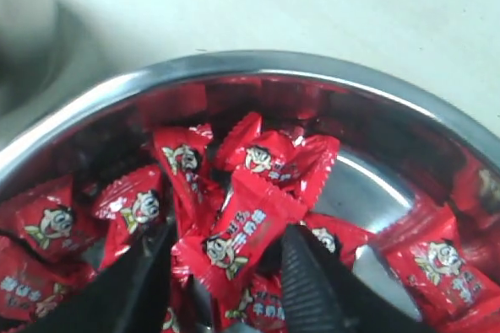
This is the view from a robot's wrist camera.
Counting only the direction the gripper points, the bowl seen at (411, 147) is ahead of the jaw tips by 3 cm.
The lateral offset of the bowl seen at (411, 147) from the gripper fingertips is 6 cm to the right.
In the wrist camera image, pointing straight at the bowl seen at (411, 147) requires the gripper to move up.
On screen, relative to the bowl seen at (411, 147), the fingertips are lower.
